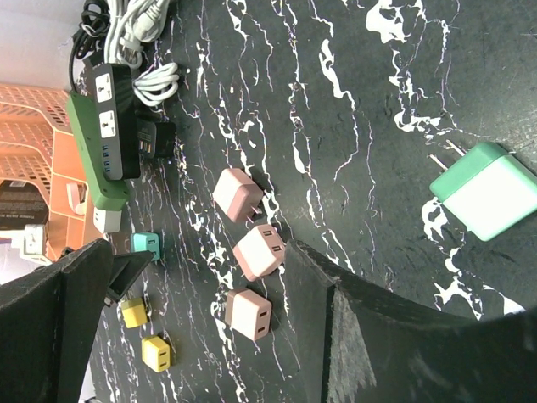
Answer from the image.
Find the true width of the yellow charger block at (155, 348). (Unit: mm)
45 millimetres

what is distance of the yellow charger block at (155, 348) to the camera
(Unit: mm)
558 millimetres

